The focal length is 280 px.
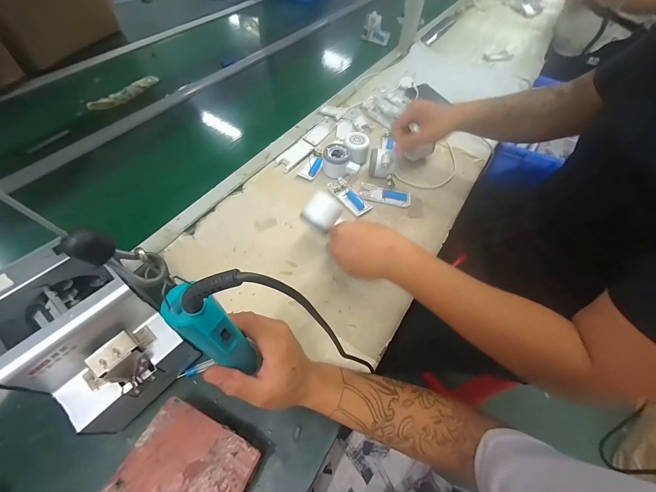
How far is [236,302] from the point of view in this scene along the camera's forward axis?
0.447m

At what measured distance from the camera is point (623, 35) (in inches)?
42.23

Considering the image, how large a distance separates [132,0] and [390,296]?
4.937ft

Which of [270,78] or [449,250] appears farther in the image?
[270,78]

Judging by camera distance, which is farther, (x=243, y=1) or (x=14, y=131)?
(x=243, y=1)

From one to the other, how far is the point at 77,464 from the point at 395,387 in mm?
383

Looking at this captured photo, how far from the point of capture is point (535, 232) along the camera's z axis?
468mm

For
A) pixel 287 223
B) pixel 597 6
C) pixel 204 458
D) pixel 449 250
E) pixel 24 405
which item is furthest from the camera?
pixel 597 6

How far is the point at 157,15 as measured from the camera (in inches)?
45.56

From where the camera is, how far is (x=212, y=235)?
511 millimetres

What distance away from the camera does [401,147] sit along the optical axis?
0.531 meters

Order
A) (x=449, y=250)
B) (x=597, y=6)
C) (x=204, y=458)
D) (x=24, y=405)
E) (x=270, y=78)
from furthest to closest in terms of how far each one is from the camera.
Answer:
(x=270, y=78)
(x=597, y=6)
(x=449, y=250)
(x=24, y=405)
(x=204, y=458)

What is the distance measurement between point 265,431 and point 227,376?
0.461ft

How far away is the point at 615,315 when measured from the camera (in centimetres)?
26.0

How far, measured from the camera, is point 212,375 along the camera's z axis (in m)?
0.259

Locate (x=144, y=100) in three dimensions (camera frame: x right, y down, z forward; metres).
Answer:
(-0.603, -0.480, 0.914)

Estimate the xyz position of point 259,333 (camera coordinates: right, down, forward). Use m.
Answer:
(-0.071, 0.091, 0.286)

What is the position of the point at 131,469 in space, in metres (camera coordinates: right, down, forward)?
(-0.210, 0.239, 0.296)

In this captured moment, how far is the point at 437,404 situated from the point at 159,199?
1120 mm

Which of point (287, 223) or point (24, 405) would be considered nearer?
point (24, 405)

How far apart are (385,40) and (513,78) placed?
46.2 cm

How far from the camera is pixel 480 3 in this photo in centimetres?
133.6

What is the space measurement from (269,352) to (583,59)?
1.569 m
